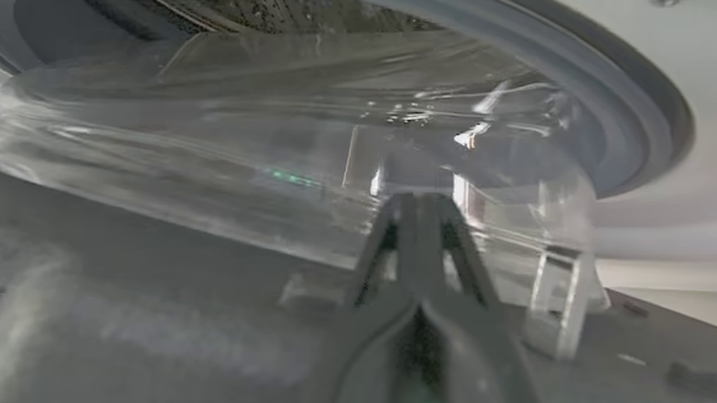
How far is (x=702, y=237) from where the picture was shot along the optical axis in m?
0.366

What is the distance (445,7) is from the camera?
0.561 ft

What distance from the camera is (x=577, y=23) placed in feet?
0.568

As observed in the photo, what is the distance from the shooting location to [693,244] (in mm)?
382

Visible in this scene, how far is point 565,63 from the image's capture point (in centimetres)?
18.3

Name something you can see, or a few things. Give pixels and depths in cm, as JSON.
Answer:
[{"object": "grey gasket", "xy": [619, 93], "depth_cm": 19.6}]

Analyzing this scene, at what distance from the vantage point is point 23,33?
0.917ft
